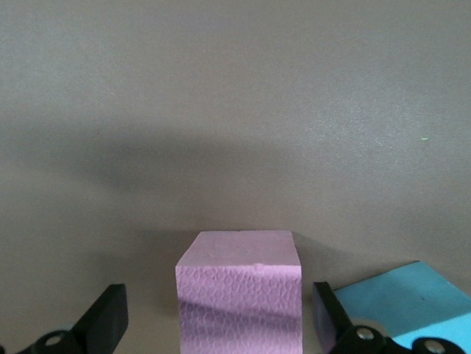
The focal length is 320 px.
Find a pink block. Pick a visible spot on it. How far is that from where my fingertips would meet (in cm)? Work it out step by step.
Where the fingertips would meet: pixel (220, 287), depth ~ 16.4 cm
Pink block: pixel (237, 279), depth ~ 14.1 cm
Ahead = object depth - fingertip depth = 14.1 - 16.4 = -2.3 cm
Right of the fingertips ~ 0.9 cm
Down from the fingertips ~ -1.2 cm
Distance = sqrt(ahead**2 + right**2 + down**2) = sqrt((-2.3)**2 + 0.9**2 + (-1.2)**2) = 2.7 cm
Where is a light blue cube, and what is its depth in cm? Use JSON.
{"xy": [411, 299], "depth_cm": 17.3}
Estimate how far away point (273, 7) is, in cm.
19.4
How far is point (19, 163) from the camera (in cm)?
21.2
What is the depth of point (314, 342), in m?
0.213
